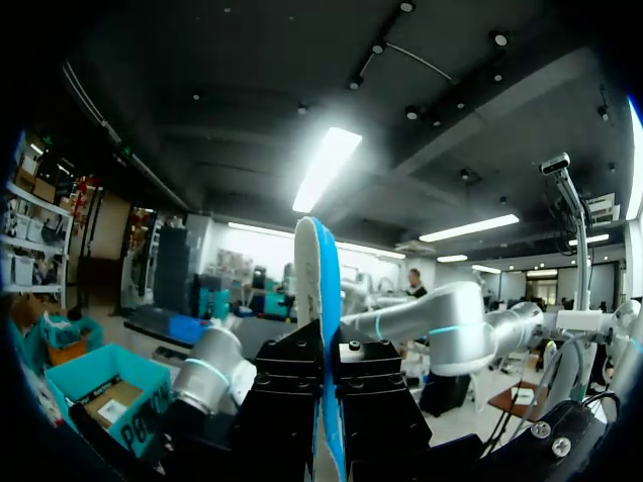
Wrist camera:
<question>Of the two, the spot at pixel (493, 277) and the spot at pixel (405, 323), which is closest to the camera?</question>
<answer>spot at pixel (405, 323)</answer>
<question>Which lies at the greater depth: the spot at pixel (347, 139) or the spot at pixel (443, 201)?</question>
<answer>spot at pixel (443, 201)</answer>
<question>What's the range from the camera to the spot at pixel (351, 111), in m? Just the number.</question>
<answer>2.0</answer>
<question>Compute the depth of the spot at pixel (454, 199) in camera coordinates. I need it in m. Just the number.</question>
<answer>2.8</answer>
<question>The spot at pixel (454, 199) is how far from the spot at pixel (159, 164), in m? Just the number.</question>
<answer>5.2</answer>
